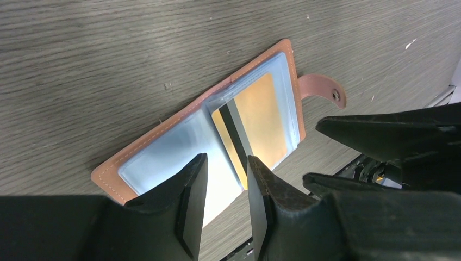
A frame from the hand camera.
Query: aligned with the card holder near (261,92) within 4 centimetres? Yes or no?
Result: yes
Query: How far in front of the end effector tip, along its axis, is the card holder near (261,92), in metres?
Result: 0.050 metres
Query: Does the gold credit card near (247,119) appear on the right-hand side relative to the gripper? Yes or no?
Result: yes
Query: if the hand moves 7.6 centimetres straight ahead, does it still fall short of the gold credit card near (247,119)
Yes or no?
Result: no
